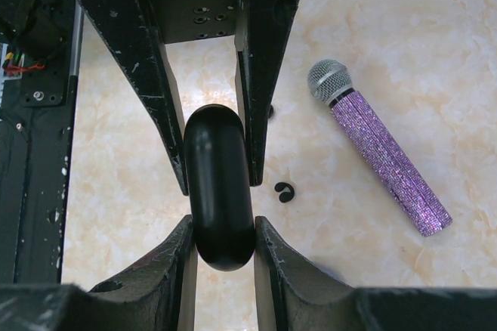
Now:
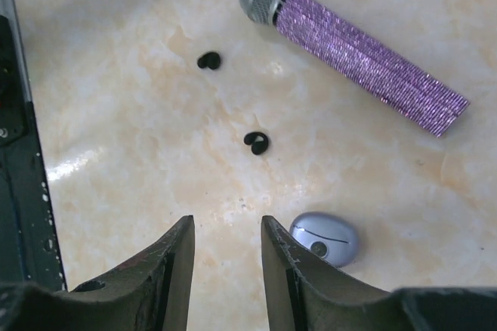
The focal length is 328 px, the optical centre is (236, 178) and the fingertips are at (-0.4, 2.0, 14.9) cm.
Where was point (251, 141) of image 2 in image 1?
[280, 189]
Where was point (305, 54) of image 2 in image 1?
[343, 135]
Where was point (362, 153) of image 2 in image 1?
[364, 228]
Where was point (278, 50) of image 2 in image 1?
[322, 123]
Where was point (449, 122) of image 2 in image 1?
[435, 229]
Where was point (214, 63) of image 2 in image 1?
[267, 113]
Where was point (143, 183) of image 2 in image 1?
[170, 190]
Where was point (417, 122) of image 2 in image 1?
[411, 220]
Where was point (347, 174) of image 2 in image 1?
[348, 241]
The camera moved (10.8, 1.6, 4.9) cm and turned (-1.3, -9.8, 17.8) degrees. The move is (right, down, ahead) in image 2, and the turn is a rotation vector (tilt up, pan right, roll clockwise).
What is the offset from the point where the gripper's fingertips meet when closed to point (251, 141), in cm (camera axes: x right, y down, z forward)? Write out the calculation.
Match in image 1: (280, 189)
Lens distortion: small
Corrected for the turn = (280, 189) rotated by (1.3, 9.8, -17.8) degrees = (338, 159)
Disparity in x = 338 − 251 = 87 px
Pixels from centre = 338 − 236 = 102 px
Depth = (focal length × move right − pixels from centre × move ahead) / disparity = (328 × 10.8 − 102 × 4.9) / 87 = (3542.4 − 499.8) / 87 = 3042.6 / 87 = 35.0 cm
Right of the camera = (x − centre x) × depth / focal length = (251 − 236) × 35.0 / 328 = 1.6 cm
Down from the camera = (y − centre y) × depth / focal length = (141 − 178) × 35.0 / 328 = -3.9 cm
Offset = (right, down, depth) − fingertips = (1.6, -3.9, 35.0) − (-0.4, 2.0, 14.9) = (2.0, -5.9, 20.1) cm
Is that point where the fingertips would close? no
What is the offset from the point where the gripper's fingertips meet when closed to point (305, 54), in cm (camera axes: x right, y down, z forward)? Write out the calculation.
Match in image 1: (343, 135)
Lens distortion: small
Corrected for the turn = (343, 135) rotated by (1.3, 9.8, -17.8) degrees = (388, 82)
Disparity in x = 388 − 305 = 83 px
Pixels from centre = 388 − 236 = 152 px
Depth = (focal length × move right − pixels from centre × move ahead) / disparity = (328 × 10.8 − 152 × 4.9) / 83 = (3542.4 − 744.8) / 83 = 2797.6 / 83 = 33.7 cm
Right of the camera ≈ 7.1 cm
Down from the camera ≈ -12.9 cm
Offset = (right, down, depth) − fingertips = (7.1, -12.9, 33.7) − (-0.4, 2.0, 14.9) = (7.5, -14.9, 18.8) cm
Is that point where the fingertips would close? no
